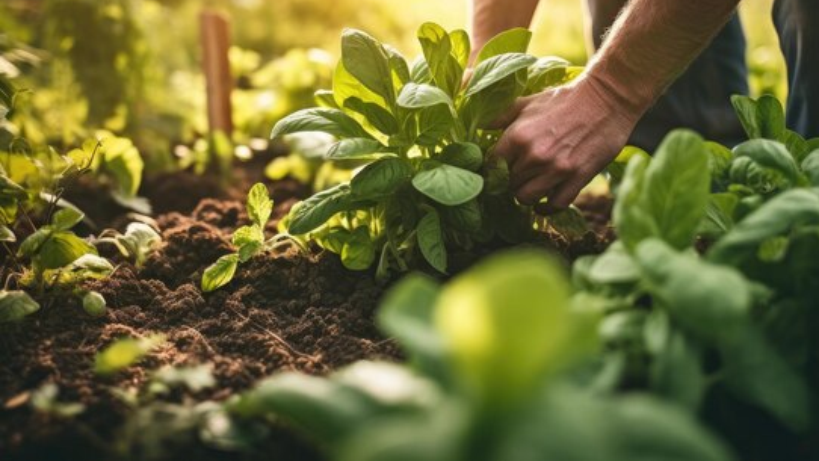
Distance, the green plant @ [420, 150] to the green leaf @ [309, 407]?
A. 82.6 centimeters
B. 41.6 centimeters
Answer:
B
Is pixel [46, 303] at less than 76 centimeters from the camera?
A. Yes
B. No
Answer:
B
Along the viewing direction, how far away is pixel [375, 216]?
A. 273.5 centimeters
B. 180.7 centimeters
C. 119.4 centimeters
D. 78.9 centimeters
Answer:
C
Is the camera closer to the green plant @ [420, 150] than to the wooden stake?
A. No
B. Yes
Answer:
B
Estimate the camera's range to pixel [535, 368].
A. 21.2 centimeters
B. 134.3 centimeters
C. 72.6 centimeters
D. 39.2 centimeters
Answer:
C
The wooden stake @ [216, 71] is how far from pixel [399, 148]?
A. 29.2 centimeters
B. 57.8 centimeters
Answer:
B
